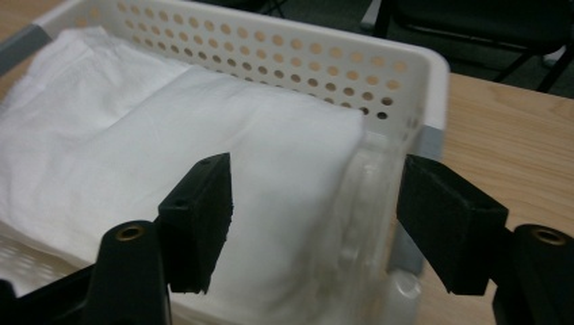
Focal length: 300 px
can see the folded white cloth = yes
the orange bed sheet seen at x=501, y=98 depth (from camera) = no orange bed sheet visible
